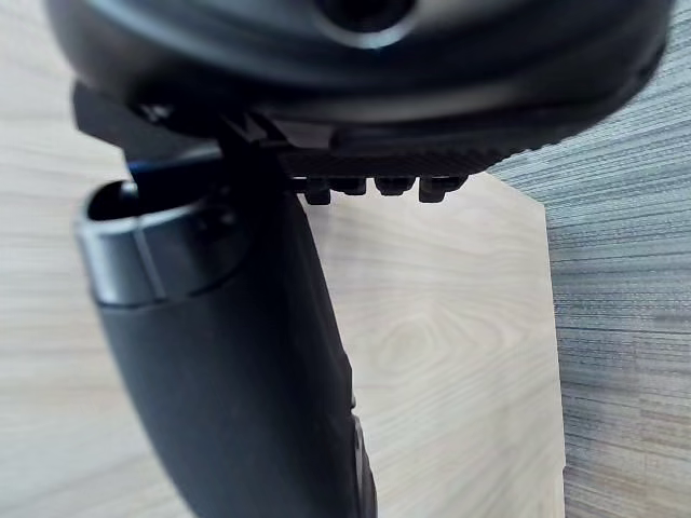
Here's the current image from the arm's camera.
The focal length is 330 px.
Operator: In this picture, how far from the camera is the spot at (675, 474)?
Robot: Roughly 20.4 inches
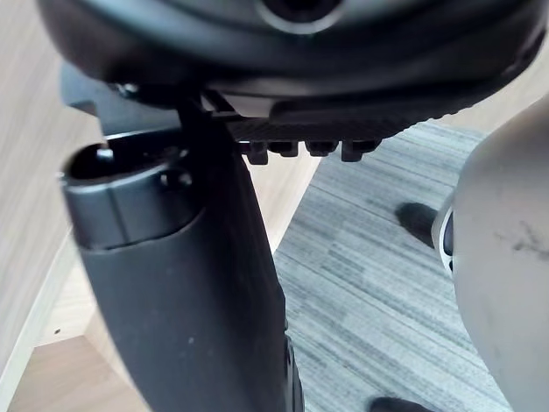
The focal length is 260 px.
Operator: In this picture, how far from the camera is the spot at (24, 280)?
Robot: Roughly 9.7 inches
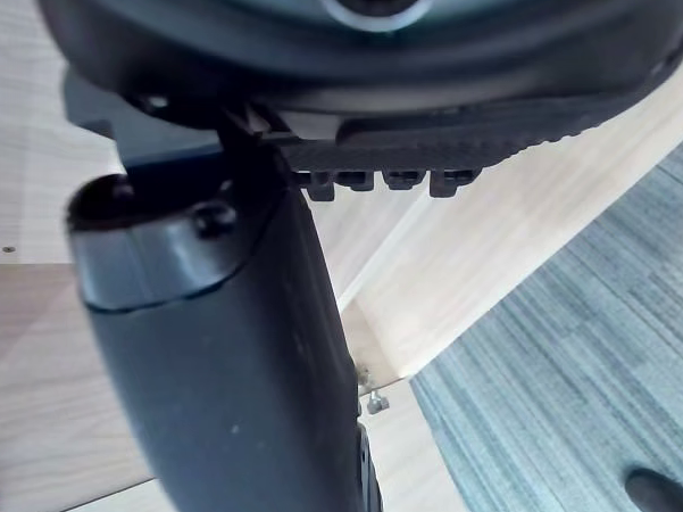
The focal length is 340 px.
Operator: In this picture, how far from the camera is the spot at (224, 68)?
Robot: Roughly 1.8 inches
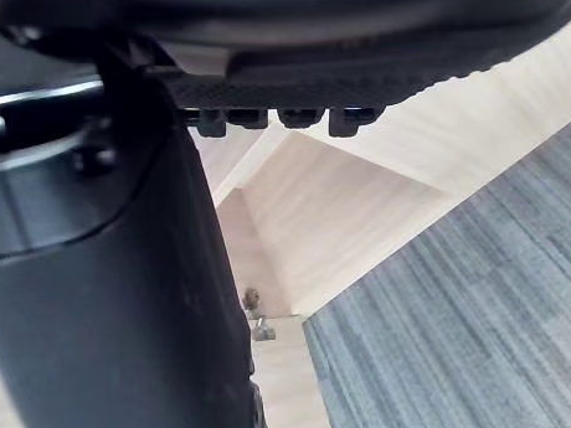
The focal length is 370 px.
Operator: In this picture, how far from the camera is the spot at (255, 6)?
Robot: Roughly 1.8 inches
